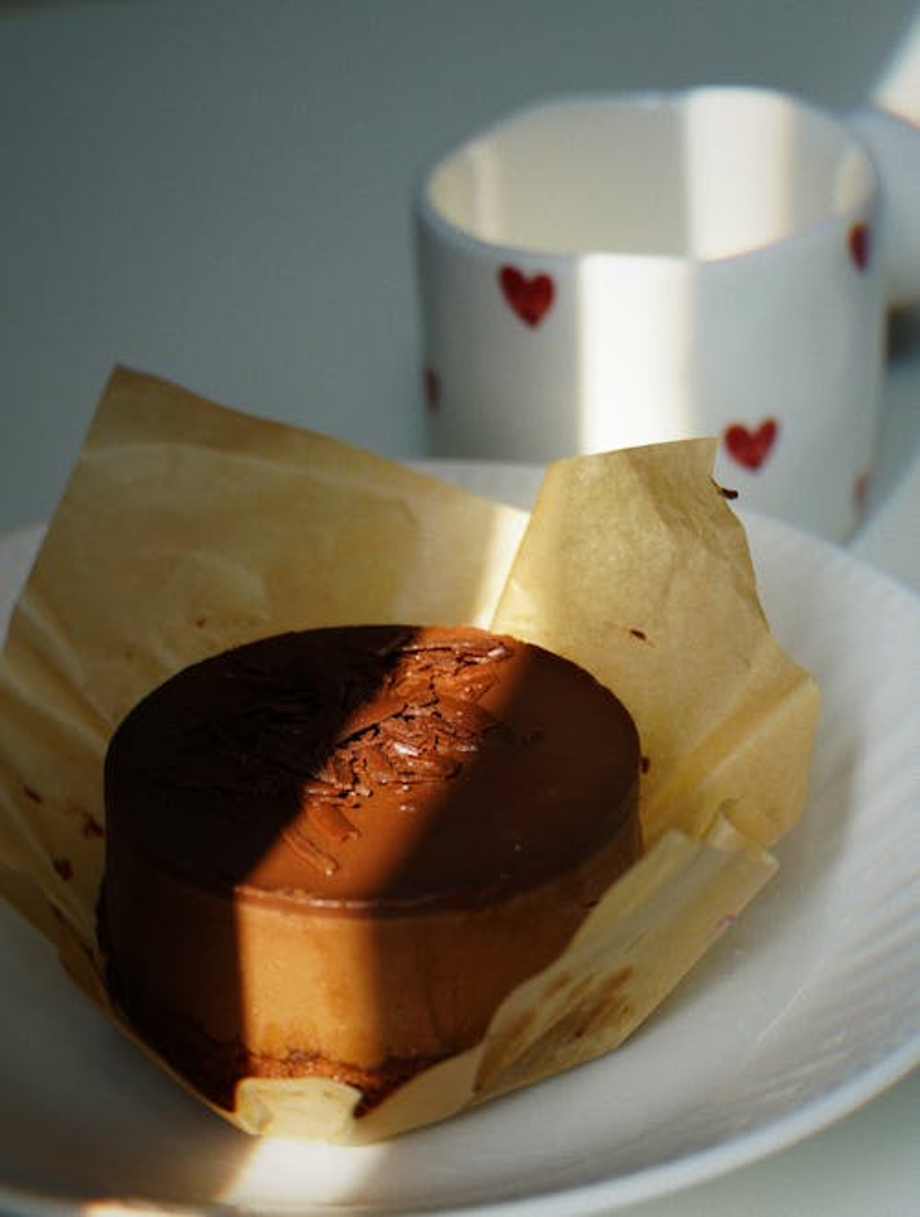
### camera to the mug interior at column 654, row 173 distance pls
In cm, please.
Approximately 59.0 cm.

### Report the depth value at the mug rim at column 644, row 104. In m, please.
Approximately 0.584 m.

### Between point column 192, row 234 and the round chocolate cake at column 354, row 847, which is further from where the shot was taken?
Point column 192, row 234.

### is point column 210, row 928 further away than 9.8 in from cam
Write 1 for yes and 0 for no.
1

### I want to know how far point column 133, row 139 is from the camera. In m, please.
Approximately 0.765 m.

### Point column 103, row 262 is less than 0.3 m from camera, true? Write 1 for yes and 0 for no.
0

